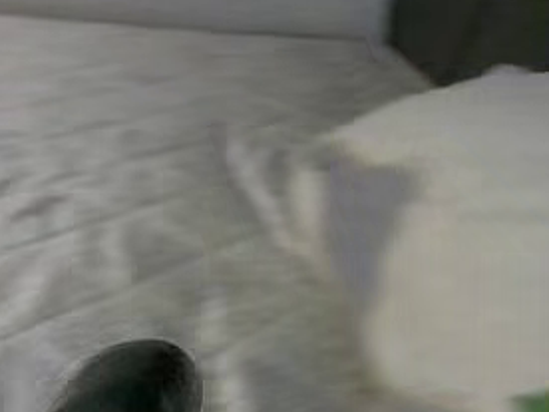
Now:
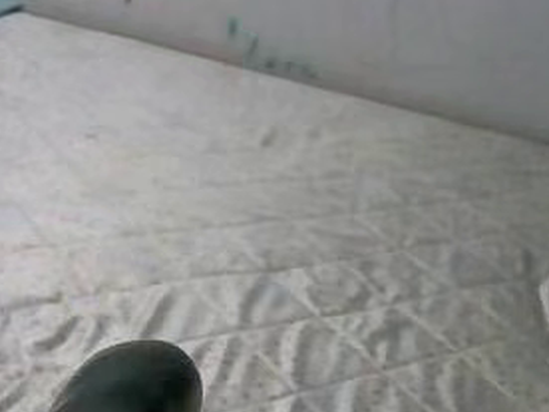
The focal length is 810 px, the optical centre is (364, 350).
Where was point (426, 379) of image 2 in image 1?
[87, 243]
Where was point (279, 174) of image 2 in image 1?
out of view
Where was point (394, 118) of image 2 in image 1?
[50, 29]
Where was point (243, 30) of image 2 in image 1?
out of view
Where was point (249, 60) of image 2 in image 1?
out of view
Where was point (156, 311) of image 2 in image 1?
out of view
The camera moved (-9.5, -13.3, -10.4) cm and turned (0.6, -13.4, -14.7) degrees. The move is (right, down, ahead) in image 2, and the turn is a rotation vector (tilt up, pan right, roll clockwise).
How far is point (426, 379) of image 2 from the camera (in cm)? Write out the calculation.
Same point in image 1: (87, 243)
Lens distortion: small
Without the rotation = (87, 243) rotated by (-0.6, 13.4, 14.7) degrees = (317, 216)
Parallax in y = 216 - 379 = -163 px
Pixels from centre = 216 - 350 = -134 px
Depth = (focal length × move down - pixels from centre × move ahead) / parallax = (810 × (-13.3) - (-134) × (-10.4)) / (-163) = (-10773 - 1393.6) / (-163) = -12166.6 / (-163) = 74.6 cm
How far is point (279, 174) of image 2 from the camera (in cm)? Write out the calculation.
Same point in image 1: out of view, so can't triangulate
Depth by eye ≈ 104.6 cm
